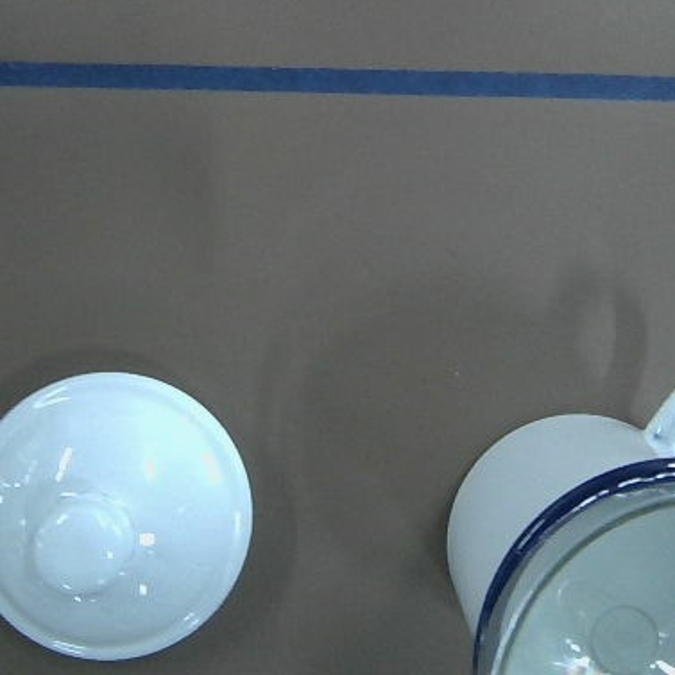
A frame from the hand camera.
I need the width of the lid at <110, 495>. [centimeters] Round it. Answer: approximately 10 cm
